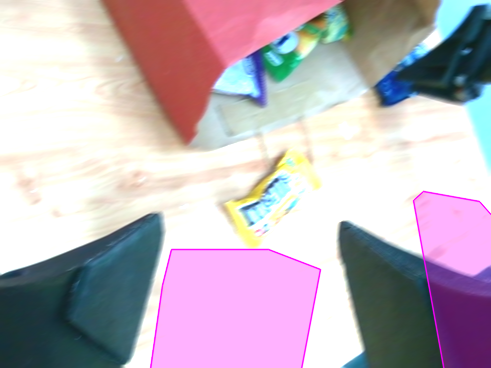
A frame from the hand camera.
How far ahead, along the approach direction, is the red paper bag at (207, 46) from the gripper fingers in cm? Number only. 11.8
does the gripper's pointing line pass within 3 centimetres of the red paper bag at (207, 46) No
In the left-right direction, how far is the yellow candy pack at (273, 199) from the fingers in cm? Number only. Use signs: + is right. 2.4
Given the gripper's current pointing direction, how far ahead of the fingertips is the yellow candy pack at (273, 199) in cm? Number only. 12.5
